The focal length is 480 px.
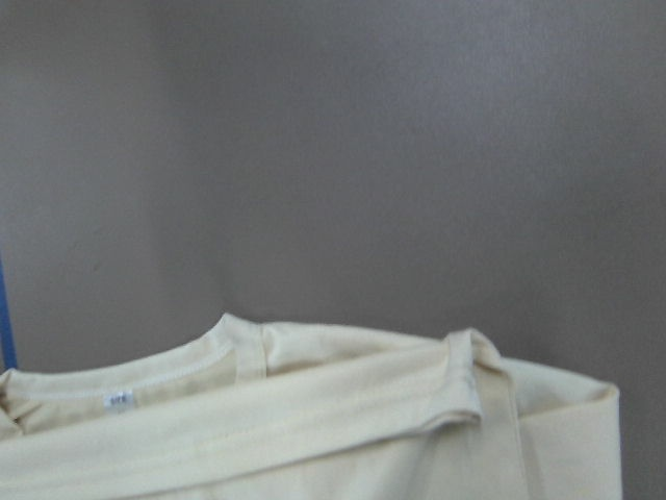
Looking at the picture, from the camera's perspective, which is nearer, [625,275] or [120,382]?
[625,275]

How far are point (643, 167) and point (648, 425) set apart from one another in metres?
0.111

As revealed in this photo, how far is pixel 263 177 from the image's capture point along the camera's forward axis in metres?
0.259

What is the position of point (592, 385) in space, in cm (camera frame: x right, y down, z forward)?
(11.2, 6.0, 20.8)

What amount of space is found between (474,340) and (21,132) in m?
0.302

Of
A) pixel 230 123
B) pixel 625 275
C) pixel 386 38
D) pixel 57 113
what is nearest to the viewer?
pixel 625 275

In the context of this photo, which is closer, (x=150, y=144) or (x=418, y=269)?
(x=418, y=269)

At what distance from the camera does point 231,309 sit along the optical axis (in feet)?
0.848

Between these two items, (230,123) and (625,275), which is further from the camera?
(230,123)

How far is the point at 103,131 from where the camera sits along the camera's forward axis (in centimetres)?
29.0

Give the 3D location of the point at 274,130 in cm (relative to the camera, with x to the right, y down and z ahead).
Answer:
(-3.2, -6.4, 26.0)

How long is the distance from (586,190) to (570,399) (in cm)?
9.3

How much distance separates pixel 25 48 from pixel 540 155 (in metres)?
0.322

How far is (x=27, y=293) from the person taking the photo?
0.297 meters

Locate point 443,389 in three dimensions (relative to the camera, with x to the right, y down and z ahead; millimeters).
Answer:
(48, 62, 213)

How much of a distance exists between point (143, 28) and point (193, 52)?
1.56 inches

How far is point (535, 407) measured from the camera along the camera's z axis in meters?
0.210

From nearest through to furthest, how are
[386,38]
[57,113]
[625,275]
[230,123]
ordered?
[625,275]
[386,38]
[230,123]
[57,113]

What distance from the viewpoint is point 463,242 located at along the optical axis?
8.99 inches

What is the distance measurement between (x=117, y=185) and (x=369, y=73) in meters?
0.161

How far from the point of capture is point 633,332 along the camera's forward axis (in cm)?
20.8

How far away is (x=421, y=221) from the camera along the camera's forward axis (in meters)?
0.234

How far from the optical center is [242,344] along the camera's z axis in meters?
0.251
